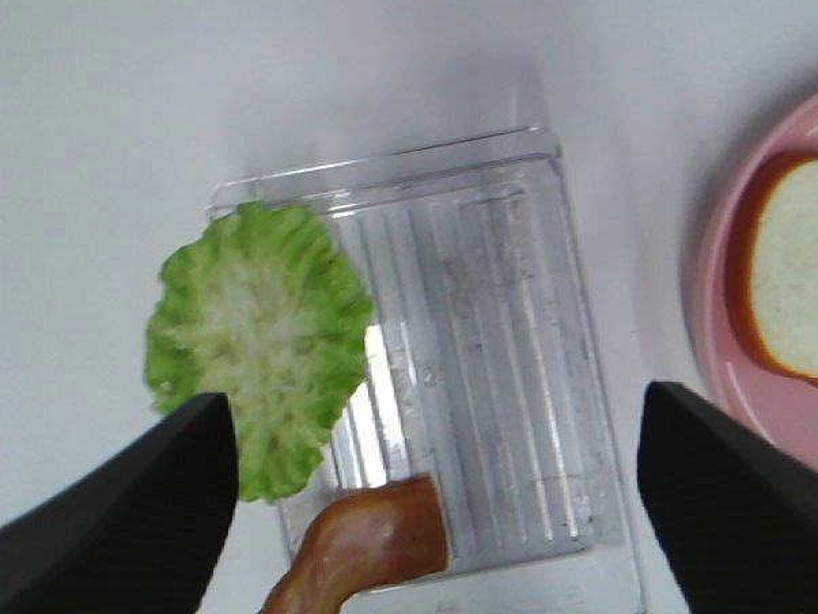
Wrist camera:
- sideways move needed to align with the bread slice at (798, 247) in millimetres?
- That's 150 mm right.
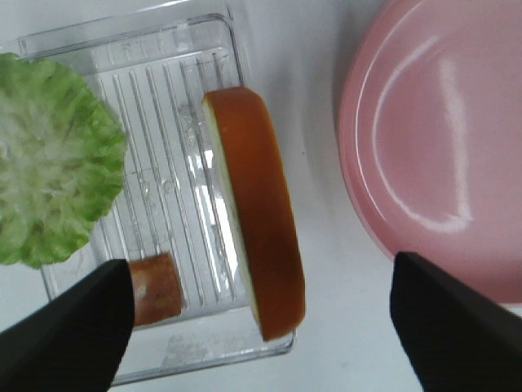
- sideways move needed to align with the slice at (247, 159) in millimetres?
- That's 4 mm left.
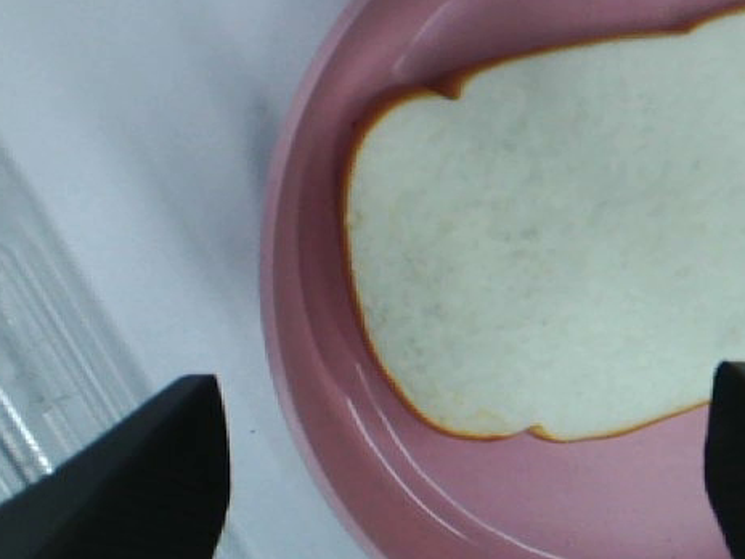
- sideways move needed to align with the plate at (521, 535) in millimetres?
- That's 18 mm right.
